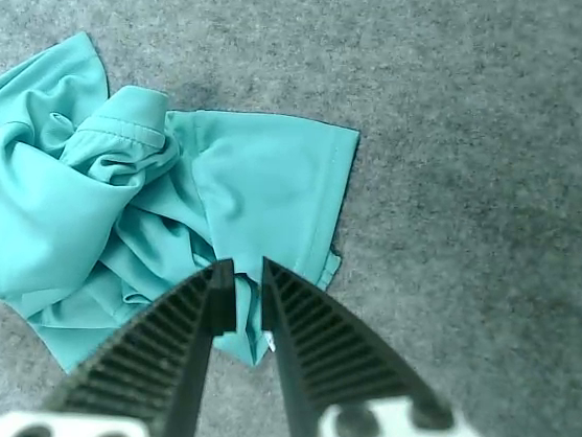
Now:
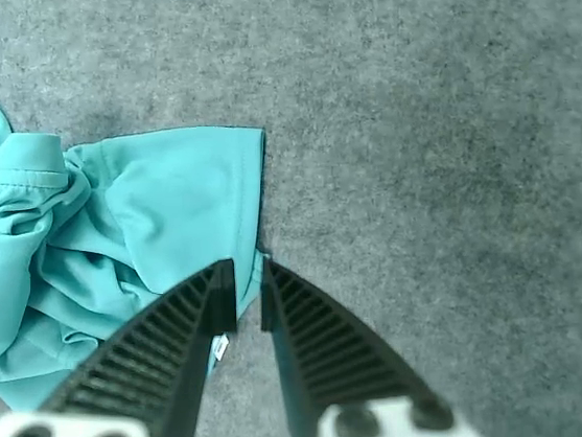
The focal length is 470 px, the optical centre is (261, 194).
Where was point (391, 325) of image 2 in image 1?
[448, 354]
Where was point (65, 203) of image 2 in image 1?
[158, 164]
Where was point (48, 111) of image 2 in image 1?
[147, 71]
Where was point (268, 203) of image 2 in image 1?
[348, 206]
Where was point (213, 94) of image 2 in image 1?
[315, 88]
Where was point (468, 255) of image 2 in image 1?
[541, 300]
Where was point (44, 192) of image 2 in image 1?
[145, 149]
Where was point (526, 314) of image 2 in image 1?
out of view
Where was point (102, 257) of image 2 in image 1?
[180, 226]
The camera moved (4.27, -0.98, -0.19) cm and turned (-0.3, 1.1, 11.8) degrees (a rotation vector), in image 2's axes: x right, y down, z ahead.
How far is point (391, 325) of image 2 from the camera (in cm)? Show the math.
Match in image 1: (448, 354)
Lens distortion: small
Corrected for the turn = (448, 354) rotated by (0.3, -1.1, -11.8) degrees = (466, 310)
Shift in x = 466 - 391 = 75 px
Pixels from centre = 466 - 261 = 205 px
Depth = (focal length * move right - pixels from centre * move ahead) / shift = (470 * 4.27 - 205 * (-0.19)) / 75 = (2006.9 - (-38.95)) / 75 = 2045.85 / 75 = 27.3 cm
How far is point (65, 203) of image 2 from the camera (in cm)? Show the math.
Match in image 1: (158, 164)
Lens distortion: small
Corrected for the turn = (158, 164) rotated by (0.3, -1.1, -11.8) degrees = (144, 184)
Shift in x = 144 - 65 = 79 px
Pixels from centre = 144 - 261 = -117 px
Depth = (focal length * move right - pixels from centre * move ahead) / shift = (470 * 4.27 - (-117) * (-0.19)) / 79 = (2006.9 - 22.23) / 79 = 1984.67 / 79 = 25.1 cm
